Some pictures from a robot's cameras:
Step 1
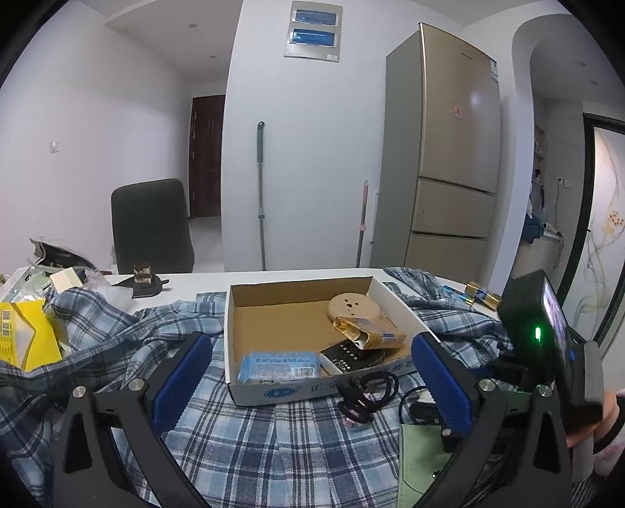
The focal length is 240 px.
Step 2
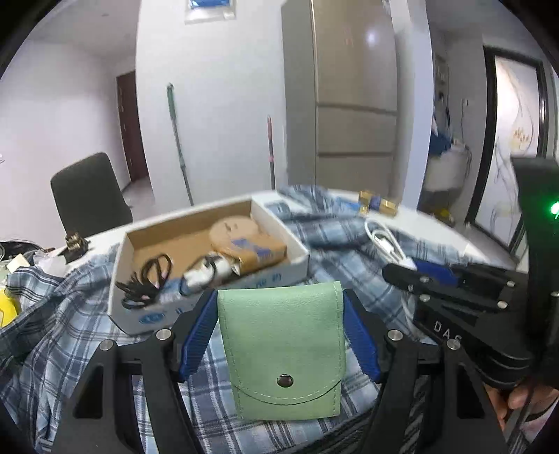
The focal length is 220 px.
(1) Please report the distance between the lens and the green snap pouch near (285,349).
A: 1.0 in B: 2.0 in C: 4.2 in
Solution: C
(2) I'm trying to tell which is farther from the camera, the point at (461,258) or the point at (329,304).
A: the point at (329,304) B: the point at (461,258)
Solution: B
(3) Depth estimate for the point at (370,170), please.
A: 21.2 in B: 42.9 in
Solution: B
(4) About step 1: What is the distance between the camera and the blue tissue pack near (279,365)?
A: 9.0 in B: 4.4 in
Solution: A
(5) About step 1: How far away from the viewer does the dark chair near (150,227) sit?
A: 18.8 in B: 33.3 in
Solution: B
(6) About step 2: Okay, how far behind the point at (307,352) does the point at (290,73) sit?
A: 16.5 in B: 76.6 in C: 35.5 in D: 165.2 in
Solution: C
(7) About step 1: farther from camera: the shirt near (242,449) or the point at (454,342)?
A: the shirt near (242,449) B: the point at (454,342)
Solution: B
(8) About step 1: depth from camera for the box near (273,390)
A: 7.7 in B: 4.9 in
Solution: A
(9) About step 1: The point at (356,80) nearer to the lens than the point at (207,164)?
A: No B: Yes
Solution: B
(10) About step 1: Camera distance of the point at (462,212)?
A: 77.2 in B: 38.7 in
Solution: B
